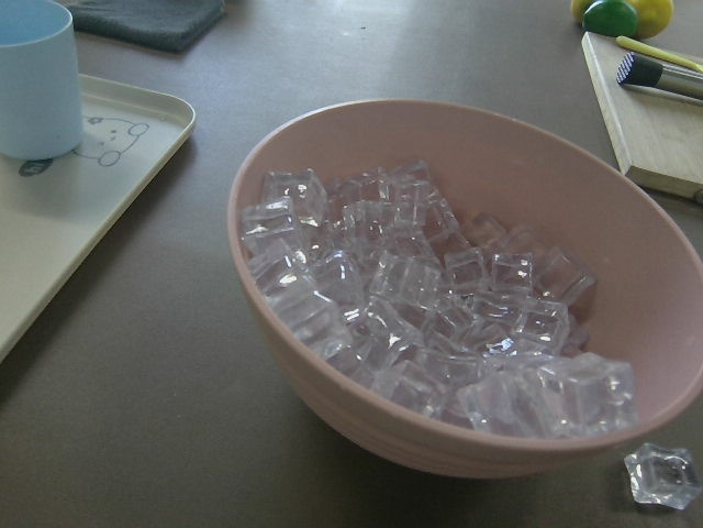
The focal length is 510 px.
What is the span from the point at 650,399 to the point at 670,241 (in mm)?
82

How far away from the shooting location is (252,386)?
25.5 cm

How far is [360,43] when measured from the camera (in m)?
0.567

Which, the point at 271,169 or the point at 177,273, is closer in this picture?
the point at 271,169

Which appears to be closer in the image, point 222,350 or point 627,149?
point 222,350

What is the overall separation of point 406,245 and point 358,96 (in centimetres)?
26.6

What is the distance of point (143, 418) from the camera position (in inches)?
9.25

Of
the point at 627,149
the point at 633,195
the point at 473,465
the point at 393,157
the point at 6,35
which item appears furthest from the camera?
the point at 627,149

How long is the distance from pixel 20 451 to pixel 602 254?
0.944 ft

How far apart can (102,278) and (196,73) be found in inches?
10.08

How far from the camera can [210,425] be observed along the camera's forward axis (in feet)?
0.780

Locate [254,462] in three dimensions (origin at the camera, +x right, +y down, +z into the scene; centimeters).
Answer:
(-4.4, 8.7, 22.9)

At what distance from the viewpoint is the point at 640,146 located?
0.457 meters

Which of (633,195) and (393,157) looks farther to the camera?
(393,157)

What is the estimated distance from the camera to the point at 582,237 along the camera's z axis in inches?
10.76

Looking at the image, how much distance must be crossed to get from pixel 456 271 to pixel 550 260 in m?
0.054

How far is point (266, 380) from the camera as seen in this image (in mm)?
259

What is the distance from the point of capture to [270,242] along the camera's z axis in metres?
0.205

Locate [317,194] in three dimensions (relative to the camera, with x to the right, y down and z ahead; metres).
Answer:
(-0.016, -0.034, 0.235)

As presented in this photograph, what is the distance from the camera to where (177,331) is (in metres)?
0.271

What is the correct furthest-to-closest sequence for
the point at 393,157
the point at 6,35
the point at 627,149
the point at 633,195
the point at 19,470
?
the point at 627,149, the point at 6,35, the point at 393,157, the point at 633,195, the point at 19,470

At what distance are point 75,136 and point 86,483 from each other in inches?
9.56

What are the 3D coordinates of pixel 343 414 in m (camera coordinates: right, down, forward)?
(-0.003, 0.048, 0.167)
